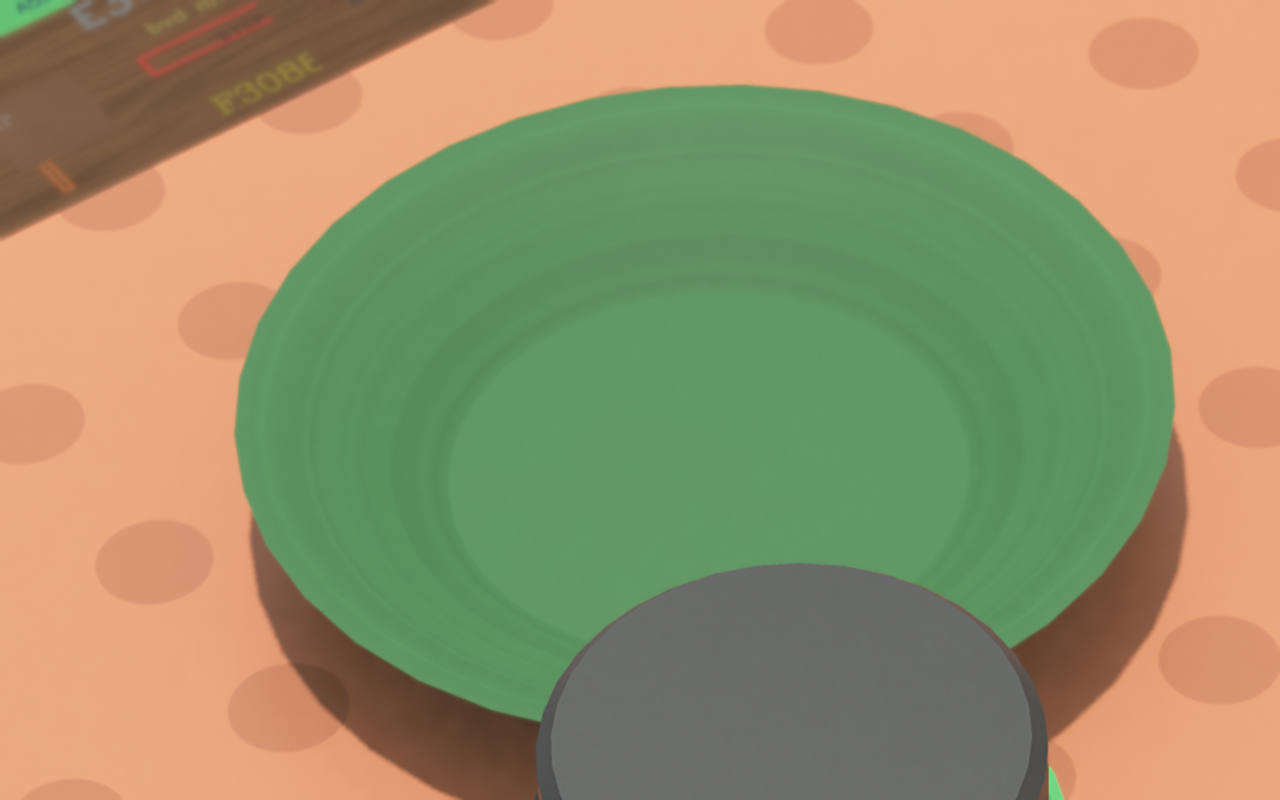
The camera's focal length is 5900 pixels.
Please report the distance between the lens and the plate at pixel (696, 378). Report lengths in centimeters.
97.4
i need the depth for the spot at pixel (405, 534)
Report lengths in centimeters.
94.5
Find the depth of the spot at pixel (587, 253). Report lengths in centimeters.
99.0
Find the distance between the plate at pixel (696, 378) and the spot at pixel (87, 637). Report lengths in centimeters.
11.0
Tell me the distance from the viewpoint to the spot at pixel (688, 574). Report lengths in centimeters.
94.2
